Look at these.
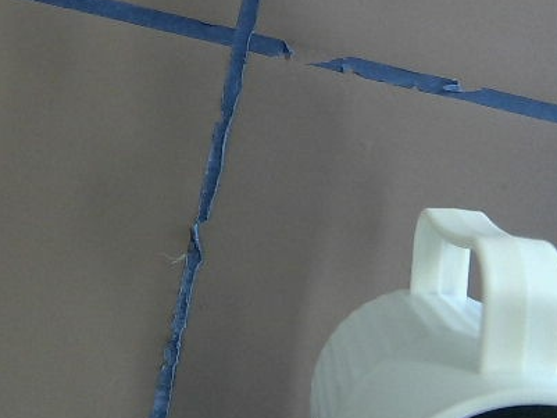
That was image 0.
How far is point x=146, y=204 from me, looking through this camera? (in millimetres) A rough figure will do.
360
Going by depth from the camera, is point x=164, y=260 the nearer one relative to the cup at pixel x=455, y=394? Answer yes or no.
no
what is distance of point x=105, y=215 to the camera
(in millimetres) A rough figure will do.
360
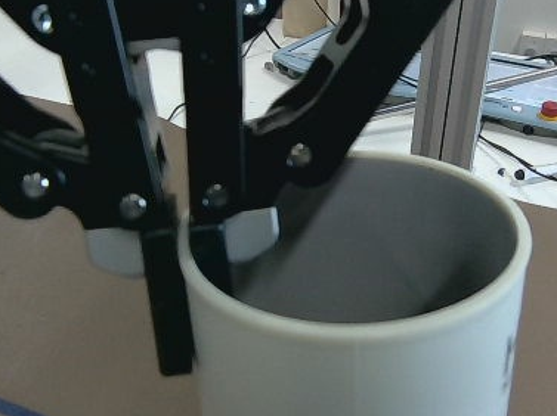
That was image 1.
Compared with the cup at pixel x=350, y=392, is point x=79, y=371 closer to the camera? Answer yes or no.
no
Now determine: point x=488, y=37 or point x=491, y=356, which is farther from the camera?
point x=488, y=37
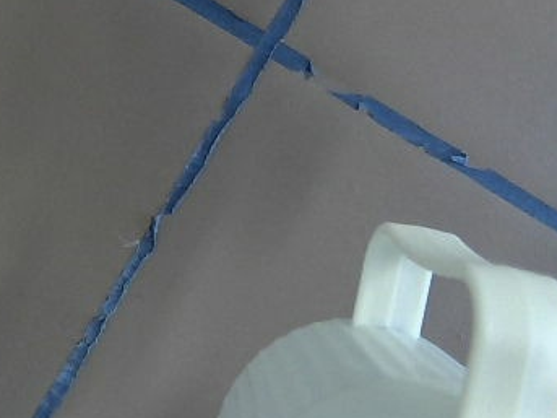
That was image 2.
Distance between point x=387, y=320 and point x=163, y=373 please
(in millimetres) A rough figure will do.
224
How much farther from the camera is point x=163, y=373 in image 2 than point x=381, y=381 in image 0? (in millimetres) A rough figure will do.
219
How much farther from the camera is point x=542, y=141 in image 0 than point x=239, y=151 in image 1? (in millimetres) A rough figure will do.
222
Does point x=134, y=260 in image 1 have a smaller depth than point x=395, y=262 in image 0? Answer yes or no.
yes
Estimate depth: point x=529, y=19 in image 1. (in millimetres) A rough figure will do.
2388
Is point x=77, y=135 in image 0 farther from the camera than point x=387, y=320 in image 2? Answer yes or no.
yes
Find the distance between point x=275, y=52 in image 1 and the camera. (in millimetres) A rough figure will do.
1293
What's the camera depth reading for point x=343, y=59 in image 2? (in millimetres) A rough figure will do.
396
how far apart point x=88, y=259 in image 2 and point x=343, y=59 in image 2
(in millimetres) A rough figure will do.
170
